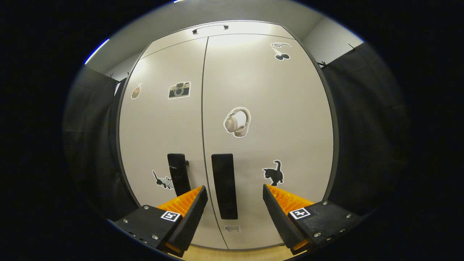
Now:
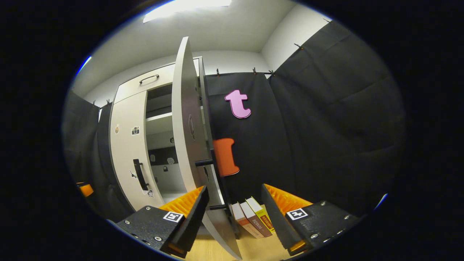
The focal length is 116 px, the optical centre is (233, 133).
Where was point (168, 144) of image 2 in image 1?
hidden
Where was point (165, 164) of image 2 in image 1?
hidden
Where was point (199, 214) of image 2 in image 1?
on the gripper
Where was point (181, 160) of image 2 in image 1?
moved
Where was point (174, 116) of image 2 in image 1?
moved
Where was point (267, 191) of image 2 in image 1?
on the gripper
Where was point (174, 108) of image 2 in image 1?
moved
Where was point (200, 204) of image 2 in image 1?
on the gripper
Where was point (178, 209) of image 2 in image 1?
on the gripper
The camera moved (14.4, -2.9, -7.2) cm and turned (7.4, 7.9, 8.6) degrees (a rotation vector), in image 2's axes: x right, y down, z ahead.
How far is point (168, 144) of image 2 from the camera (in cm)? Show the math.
Same point in image 1: hidden, so can't triangulate
Depth ≈ 70.9 cm
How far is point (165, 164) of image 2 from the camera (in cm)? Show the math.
Same point in image 1: hidden, so can't triangulate
Depth ≈ 68.2 cm
